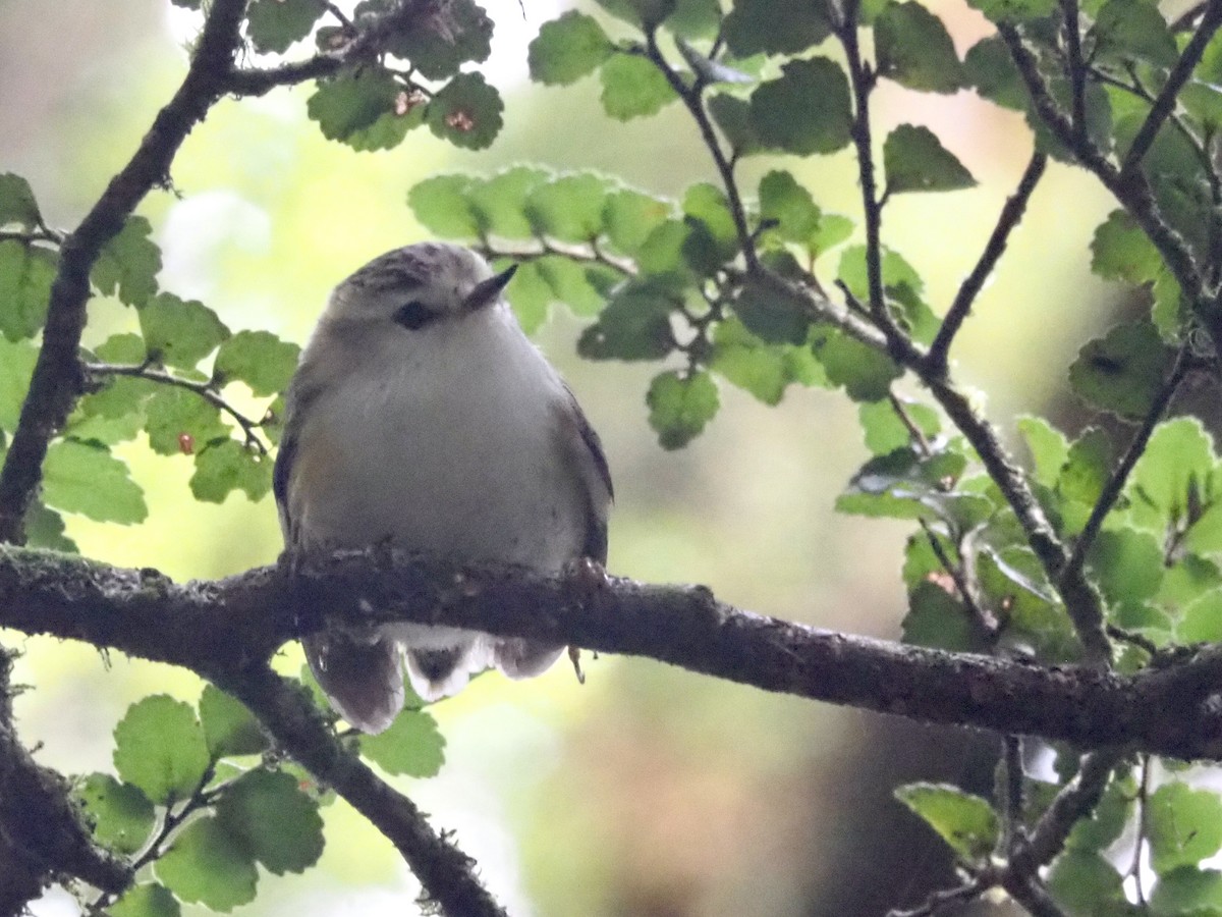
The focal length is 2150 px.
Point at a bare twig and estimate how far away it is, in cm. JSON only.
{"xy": [1126, 465], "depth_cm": 27.5}
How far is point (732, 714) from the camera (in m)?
0.42
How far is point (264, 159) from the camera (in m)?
0.44
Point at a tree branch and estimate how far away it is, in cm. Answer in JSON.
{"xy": [985, 263], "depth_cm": 28.7}
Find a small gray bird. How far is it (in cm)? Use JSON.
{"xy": [432, 463], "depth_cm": 31.7}
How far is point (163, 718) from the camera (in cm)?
29.7
